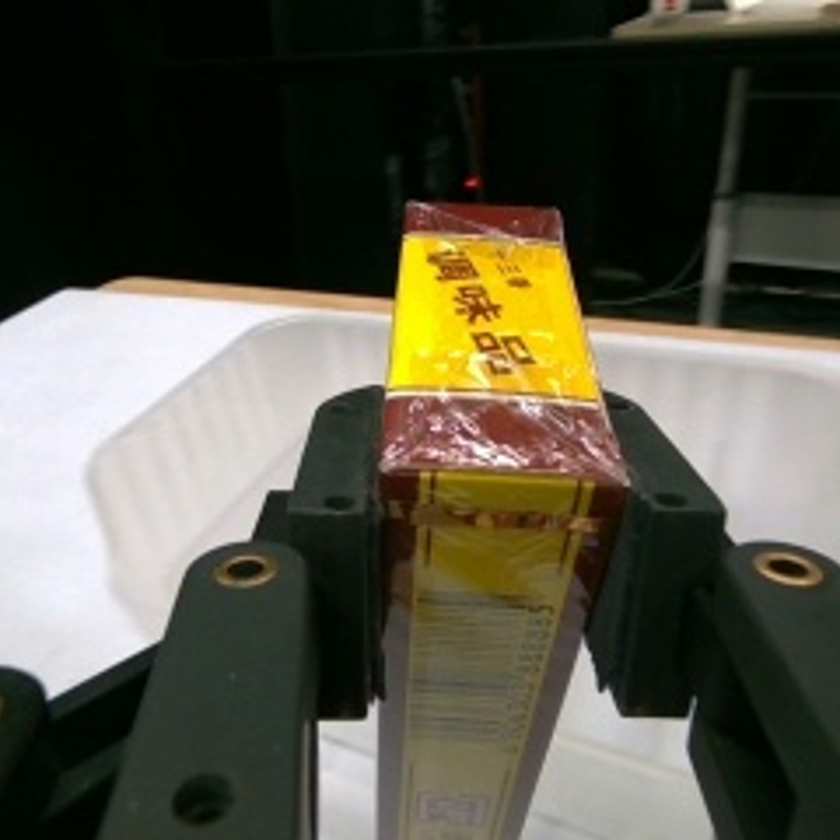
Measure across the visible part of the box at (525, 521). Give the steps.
Real span ≈ 2.4 cm
Edges: (386, 521), (617, 521)
Span in the image = 617 - 386 = 231 px
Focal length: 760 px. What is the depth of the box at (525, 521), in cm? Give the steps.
Distance from the camera = focal length * real span / span in the image = 760 * 2.4 / 231 = 7.9 cm
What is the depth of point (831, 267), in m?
1.566
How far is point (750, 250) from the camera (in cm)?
161.8
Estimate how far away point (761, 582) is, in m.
0.067
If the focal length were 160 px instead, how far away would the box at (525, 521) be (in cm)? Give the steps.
Distance from the camera = focal length * real span / span in the image = 160 * 2.4 / 231 = 1.7 cm
